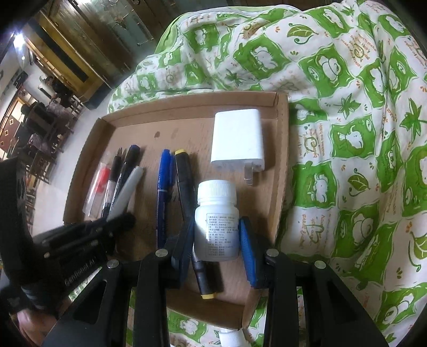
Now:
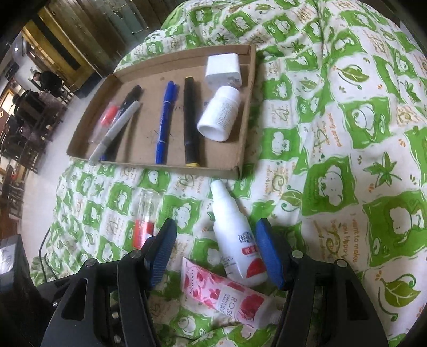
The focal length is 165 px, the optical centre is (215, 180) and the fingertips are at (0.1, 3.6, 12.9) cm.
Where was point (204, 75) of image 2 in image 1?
[211, 138]
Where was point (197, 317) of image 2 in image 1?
out of view
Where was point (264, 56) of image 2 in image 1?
[296, 111]
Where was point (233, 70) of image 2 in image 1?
[252, 149]
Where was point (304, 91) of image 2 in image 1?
[350, 196]
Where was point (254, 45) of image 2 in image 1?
[284, 94]
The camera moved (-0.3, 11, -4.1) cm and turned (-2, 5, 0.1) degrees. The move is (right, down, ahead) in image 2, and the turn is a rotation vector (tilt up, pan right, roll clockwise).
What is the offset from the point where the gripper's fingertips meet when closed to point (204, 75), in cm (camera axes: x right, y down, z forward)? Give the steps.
Match in image 1: (211, 138)
Lens distortion: too large to triangulate
Estimated depth ≈ 21.5 cm
Right of the camera ≈ -1.7 cm
Down from the camera ≈ -16.2 cm
Offset = (right, down, depth) - fingertips = (-1.7, -16.2, 21.5) - (0.1, 3.6, 12.9) = (-1.8, -19.8, 8.6) cm
If I closed now, would that point be between the fingertips? no
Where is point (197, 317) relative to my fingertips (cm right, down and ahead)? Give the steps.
Match in image 1: out of view, so can't triangulate
Estimated depth ≈ 11.3 cm
Right of the camera ≈ -1.6 cm
Down from the camera ≈ 12.7 cm
Offset = (right, down, depth) - fingertips = (-1.6, 12.7, 11.3) - (0.1, 3.6, 12.9) = (-1.7, 9.1, -1.6) cm
If I closed now, would that point be between the fingertips? no
